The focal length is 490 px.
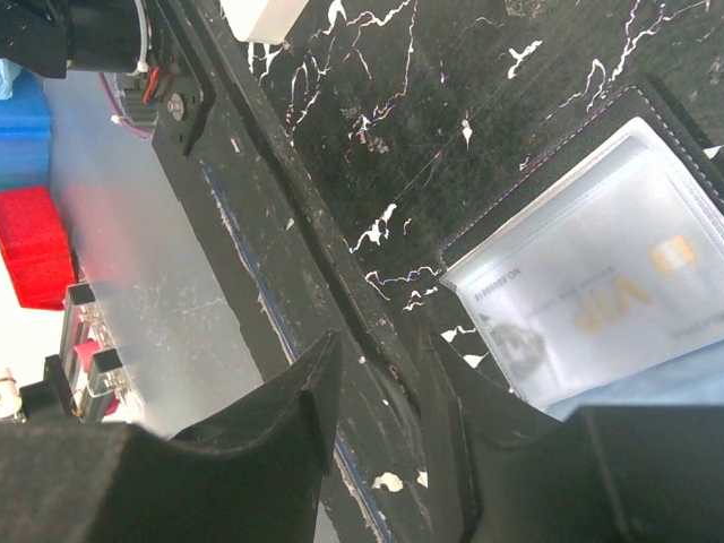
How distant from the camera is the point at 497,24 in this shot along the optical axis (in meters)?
0.176

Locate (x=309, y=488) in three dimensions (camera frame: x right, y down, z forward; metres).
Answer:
(-0.008, 0.035, 0.080)

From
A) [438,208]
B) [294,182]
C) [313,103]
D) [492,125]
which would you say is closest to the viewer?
[492,125]

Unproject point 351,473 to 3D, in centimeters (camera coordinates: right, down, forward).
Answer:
(-0.7, 12.9, 31.1)

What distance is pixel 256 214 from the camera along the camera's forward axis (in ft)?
1.108

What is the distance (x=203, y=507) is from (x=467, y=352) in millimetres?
186

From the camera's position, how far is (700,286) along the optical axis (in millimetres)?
134

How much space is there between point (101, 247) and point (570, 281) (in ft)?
2.044

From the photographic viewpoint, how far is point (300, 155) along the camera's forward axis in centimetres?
28.3

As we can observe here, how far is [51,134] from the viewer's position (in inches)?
27.11

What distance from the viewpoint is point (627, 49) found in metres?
0.146

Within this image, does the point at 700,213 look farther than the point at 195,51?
No

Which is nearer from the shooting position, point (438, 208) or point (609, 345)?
point (609, 345)

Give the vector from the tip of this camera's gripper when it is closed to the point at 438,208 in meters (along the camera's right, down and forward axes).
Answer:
(0.028, -0.048, 0.066)

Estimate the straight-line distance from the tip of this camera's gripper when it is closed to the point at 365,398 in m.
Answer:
0.150

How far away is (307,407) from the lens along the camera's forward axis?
8.6cm

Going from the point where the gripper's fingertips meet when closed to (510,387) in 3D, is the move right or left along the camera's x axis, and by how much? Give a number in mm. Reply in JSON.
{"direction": "right", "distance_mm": 56}

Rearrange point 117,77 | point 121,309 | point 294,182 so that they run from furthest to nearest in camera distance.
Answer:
1. point 121,309
2. point 117,77
3. point 294,182

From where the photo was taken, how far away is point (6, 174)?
0.712m

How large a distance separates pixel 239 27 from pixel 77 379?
2.604 feet

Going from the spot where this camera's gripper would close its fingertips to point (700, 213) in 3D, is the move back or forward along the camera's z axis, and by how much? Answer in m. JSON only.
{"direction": "back", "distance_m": 0.019}

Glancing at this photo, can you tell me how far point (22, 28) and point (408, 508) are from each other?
375mm

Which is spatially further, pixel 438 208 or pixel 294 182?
pixel 294 182

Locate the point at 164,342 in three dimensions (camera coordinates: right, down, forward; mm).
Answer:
(-211, 76, 534)

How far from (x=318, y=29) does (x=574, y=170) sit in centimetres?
15.9

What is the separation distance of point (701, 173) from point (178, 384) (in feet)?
1.686

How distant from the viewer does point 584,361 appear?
0.165 metres
